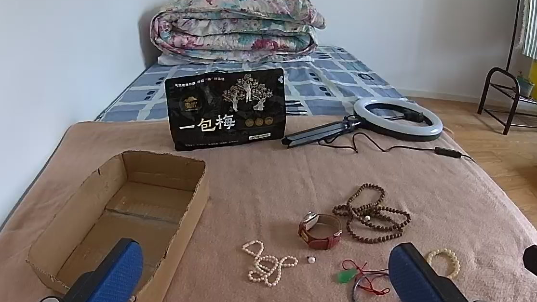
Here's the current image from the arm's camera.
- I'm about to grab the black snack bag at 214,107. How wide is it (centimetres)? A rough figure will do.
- Approximately 15 centimetres
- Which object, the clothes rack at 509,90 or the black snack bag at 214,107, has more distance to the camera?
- The clothes rack
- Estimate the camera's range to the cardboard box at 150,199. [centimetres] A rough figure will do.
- Approximately 45 centimetres
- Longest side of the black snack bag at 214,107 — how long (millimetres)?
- Approximately 235 millimetres
